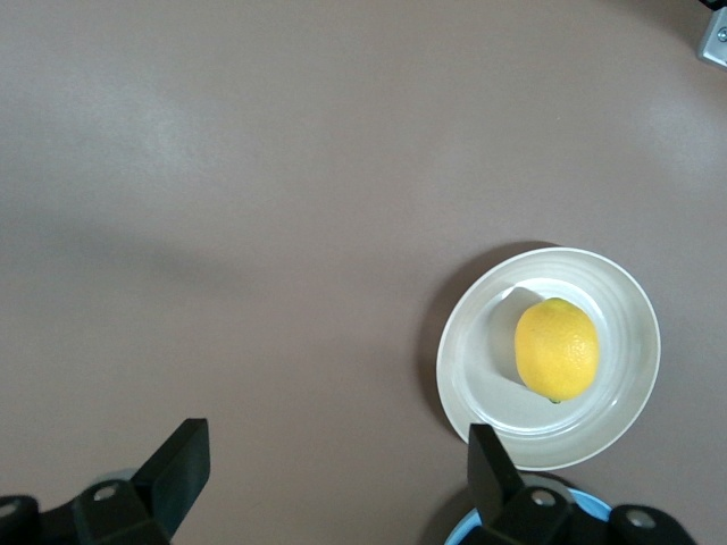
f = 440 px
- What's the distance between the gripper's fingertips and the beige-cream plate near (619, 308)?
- 0.317 m.
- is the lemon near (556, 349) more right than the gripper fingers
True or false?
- True.
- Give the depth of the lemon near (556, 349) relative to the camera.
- 0.330 m.
